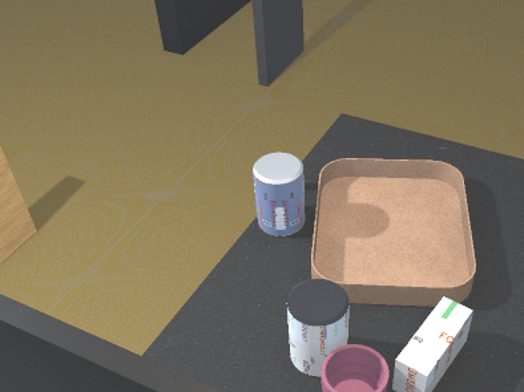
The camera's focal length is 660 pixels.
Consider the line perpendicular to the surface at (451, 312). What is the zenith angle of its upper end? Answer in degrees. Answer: 0 deg
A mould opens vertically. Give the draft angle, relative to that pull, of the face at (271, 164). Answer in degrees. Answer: 90 deg
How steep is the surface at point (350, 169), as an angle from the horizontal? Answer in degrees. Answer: 89 deg
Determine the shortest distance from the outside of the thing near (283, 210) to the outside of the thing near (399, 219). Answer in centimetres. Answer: 1.9 centimetres
